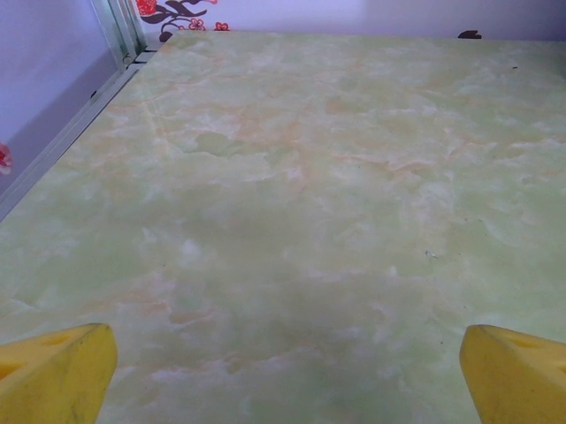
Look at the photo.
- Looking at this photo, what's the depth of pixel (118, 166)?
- The image puts pixel (118, 166) at a depth of 25.6 cm.
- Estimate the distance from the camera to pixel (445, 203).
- From where the picture was taken, pixel (445, 203) is about 21.9 cm away.
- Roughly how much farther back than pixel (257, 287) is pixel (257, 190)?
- Behind pixel (257, 287), at a greater camera distance, sits pixel (257, 190), by 4.8 cm.
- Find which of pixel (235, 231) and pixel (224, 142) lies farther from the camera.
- When pixel (235, 231) and pixel (224, 142) are compared by camera distance, the farther is pixel (224, 142).
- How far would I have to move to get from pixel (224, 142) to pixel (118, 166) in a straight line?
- Pixel (118, 166) lies at a distance from pixel (224, 142) of about 8.0 cm.
